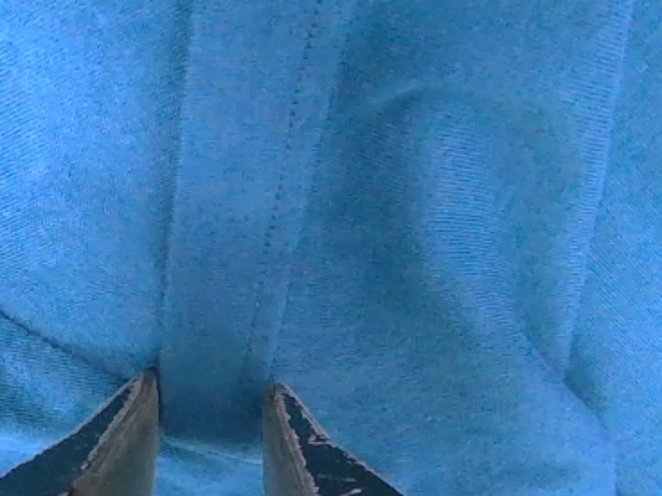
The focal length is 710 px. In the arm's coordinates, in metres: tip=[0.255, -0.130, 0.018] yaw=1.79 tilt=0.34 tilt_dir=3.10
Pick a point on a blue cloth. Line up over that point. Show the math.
Blue cloth: pixel (474, 146)
Where the gripper would land: (208, 394)
Offset right in the image: about 0.047 m
Offset up in the image: about 0.054 m
Image right, in the arm's axes = (cos(yaw), sin(yaw)) = (cos(1.79), sin(1.79)) = (-0.217, 0.976)
Image up, in the arm's axes = (-sin(yaw), cos(yaw)) = (-0.976, -0.217)
Move = offset right * image right + offset up * image up = 0.047 * (-0.217, 0.976) + 0.054 * (-0.976, -0.217) = (-0.063, 0.034) m
Target = tip + move = (0.255, -0.130) + (-0.063, 0.034) = (0.192, -0.096) m
Length of the move = sqrt((-0.063)^2 + 0.034^2) = 0.072 m
Lined up to begin with (within 0.02 m)? 0.072 >= 0.02, so no
